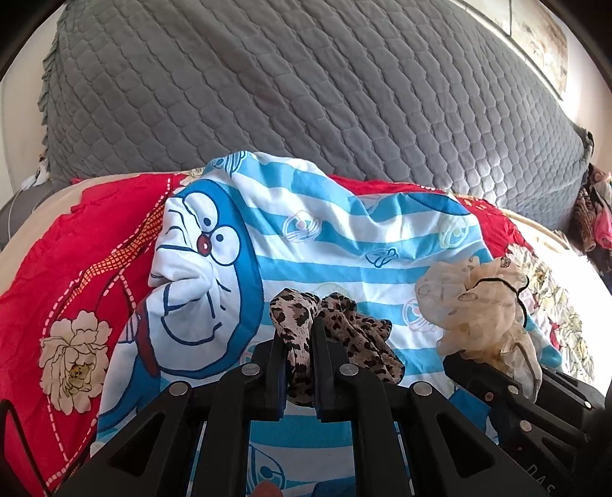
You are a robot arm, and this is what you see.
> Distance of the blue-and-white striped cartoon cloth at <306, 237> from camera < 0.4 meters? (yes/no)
yes
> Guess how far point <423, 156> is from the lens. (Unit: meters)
around 0.426 meters
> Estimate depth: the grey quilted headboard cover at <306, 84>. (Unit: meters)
around 0.332 meters
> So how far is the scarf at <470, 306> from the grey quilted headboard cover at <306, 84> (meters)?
around 0.418 meters
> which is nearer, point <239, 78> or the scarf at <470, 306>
the scarf at <470, 306>
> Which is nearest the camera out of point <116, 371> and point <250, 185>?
point <116, 371>
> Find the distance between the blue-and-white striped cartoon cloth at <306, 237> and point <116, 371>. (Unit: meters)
around 0.180 meters
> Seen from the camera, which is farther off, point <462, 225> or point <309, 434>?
point <462, 225>
